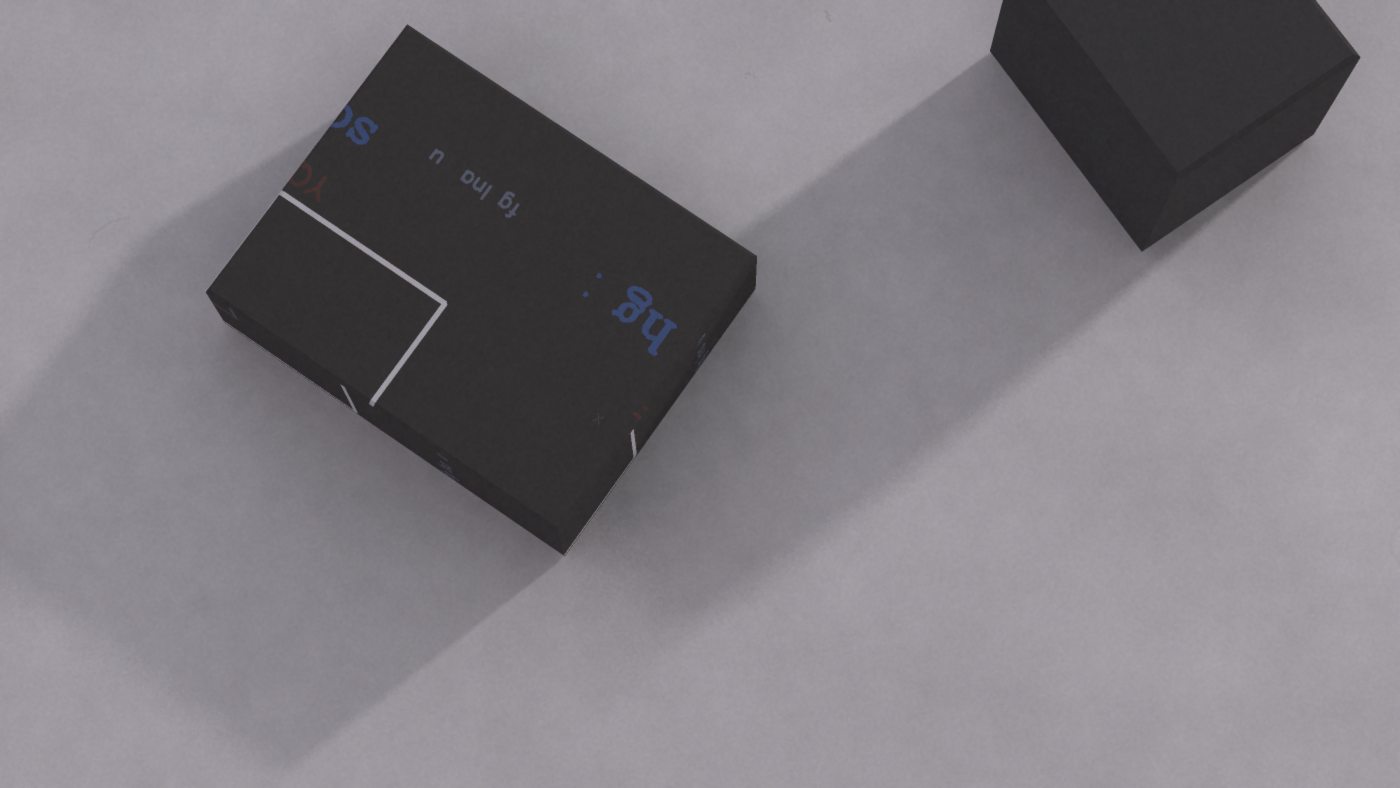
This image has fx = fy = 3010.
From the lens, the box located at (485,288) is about 61.1 cm away.
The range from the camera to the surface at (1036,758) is 61.5 cm.
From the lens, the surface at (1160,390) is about 63.2 cm away.
